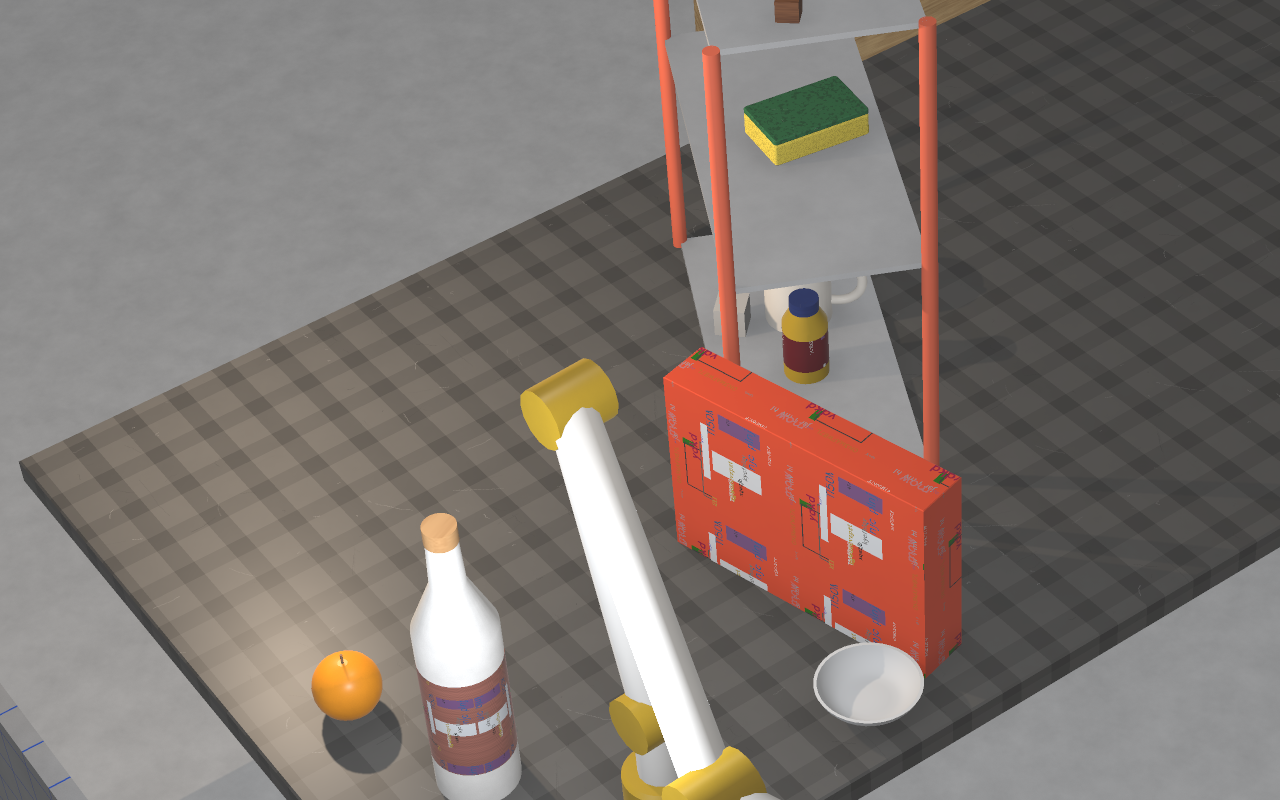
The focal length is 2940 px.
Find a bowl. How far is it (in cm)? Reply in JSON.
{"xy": [868, 683], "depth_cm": 262.5}
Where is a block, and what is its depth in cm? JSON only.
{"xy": [788, 11], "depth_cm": 248.8}
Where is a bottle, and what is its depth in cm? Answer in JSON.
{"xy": [805, 338], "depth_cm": 289.5}
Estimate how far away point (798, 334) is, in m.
2.893
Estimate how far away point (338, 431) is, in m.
2.941
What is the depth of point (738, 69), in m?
2.902
